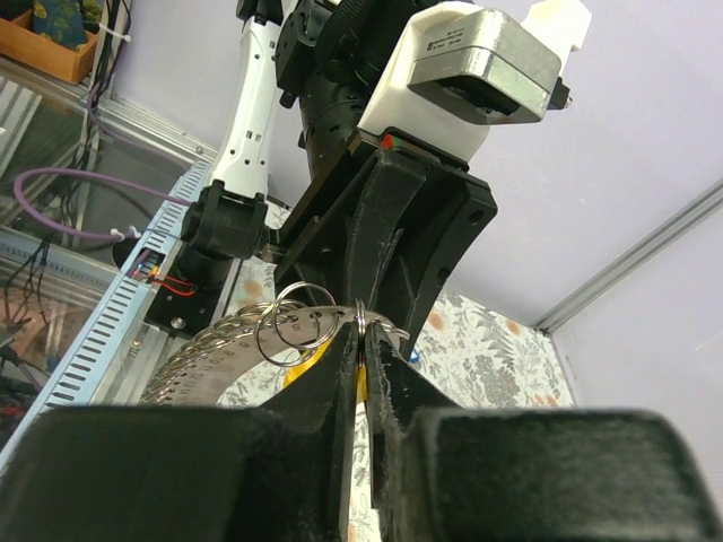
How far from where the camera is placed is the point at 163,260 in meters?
0.568

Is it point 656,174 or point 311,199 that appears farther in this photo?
point 656,174

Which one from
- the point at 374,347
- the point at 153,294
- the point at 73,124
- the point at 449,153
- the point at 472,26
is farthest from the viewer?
the point at 73,124

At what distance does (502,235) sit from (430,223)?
736mm

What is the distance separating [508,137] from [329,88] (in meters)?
0.592

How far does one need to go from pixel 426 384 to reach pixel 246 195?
433 millimetres

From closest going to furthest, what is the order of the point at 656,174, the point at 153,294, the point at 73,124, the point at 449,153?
1. the point at 449,153
2. the point at 153,294
3. the point at 73,124
4. the point at 656,174

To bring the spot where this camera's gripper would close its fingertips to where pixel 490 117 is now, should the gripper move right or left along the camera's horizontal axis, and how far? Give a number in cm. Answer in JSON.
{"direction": "right", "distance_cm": 5.1}

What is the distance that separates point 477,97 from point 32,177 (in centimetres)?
59.5

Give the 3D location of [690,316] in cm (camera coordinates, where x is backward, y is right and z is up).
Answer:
(-77.9, 58.0, -7.2)

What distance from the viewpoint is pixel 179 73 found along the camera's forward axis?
698 mm

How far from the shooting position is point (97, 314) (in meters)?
0.472

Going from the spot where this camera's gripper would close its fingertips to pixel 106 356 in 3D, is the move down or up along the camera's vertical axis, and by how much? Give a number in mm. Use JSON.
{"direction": "down", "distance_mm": 63}

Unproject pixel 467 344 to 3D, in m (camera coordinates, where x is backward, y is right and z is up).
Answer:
(-0.809, 0.186, -0.126)

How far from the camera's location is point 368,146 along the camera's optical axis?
0.597 feet

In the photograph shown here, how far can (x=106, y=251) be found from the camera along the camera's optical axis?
54.2 centimetres

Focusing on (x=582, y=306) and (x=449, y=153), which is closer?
(x=449, y=153)

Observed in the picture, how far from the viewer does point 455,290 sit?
1.005m

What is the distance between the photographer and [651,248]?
0.887m

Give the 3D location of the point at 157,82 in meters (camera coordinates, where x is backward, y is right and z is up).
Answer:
(-0.708, -0.336, 0.313)

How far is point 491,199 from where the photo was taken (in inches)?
8.05

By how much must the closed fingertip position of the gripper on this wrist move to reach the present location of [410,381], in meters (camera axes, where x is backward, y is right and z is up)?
(0.056, 0.010, -0.004)

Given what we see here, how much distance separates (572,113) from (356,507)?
2.609ft

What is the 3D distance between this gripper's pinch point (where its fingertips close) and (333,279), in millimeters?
61

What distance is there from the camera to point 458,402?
2.284 feet

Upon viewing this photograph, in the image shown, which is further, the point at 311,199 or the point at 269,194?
the point at 269,194

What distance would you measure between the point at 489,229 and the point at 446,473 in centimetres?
90.2
